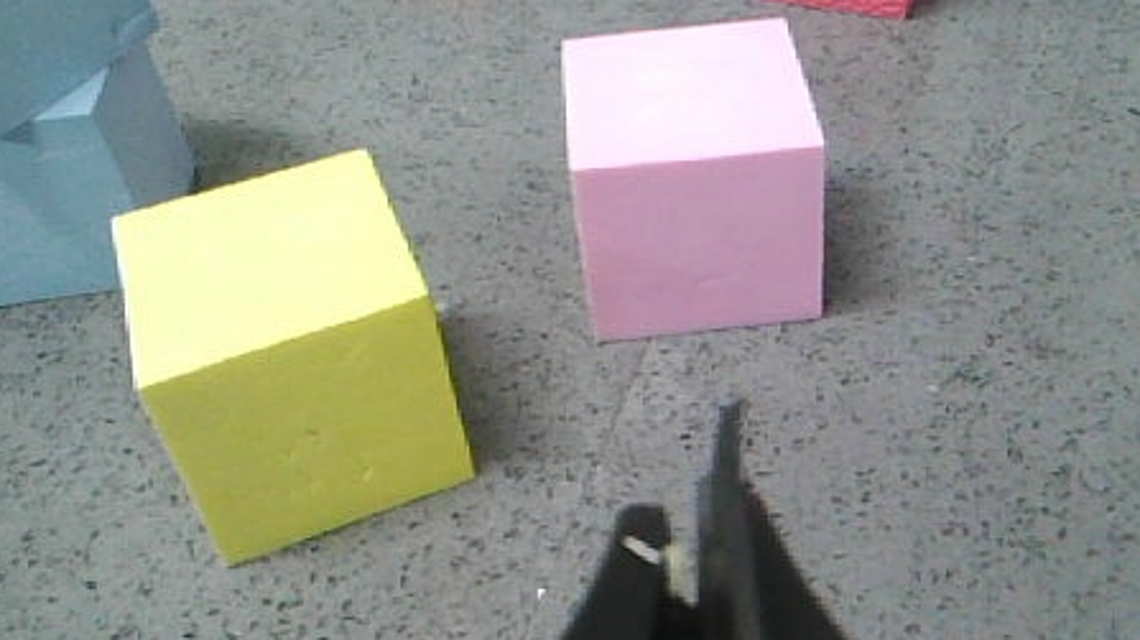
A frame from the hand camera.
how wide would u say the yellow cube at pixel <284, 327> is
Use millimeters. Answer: Approx. 60 mm
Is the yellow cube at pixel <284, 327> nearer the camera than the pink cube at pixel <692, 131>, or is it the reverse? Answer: The yellow cube
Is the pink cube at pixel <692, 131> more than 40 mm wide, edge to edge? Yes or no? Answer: Yes
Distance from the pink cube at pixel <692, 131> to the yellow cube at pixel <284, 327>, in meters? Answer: Approx. 0.108 m
